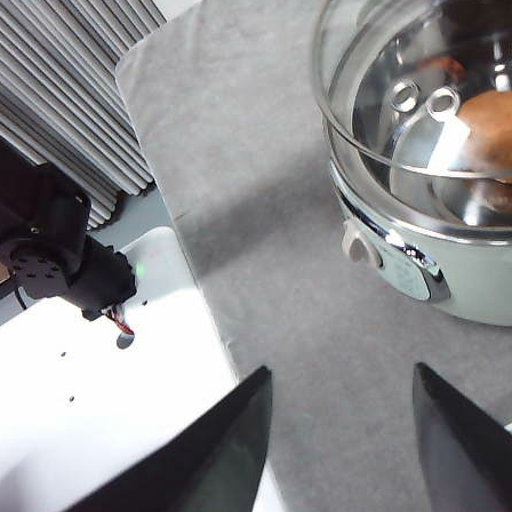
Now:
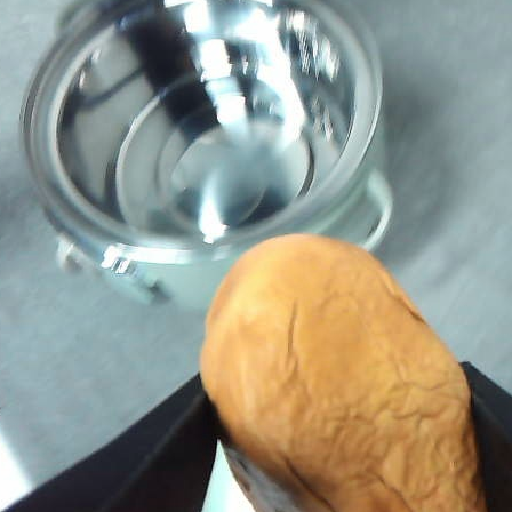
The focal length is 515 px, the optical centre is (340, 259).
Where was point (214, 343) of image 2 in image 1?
moved
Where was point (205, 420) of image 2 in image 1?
on the gripper
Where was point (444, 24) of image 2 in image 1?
out of view
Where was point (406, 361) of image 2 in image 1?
moved
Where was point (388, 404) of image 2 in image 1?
moved
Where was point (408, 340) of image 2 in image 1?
moved
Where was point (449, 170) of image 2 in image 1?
out of view
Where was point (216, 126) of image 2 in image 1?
hidden
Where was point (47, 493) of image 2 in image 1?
on the gripper
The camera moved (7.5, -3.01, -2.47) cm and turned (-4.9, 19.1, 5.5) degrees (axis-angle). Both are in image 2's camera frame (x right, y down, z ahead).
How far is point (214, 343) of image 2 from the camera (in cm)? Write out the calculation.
Match in image 1: it moved, so can't triangulate
Depth ≈ 10.3 cm
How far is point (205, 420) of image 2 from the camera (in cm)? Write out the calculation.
Match in image 1: it moves with the camera, so can't triangulate
Depth ≈ 10.2 cm
